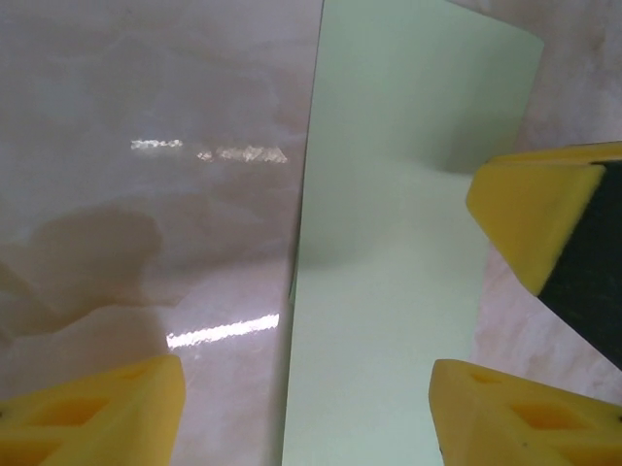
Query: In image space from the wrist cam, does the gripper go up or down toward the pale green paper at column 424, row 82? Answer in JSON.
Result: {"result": "up"}
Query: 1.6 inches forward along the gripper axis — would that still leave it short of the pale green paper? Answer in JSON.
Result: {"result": true}
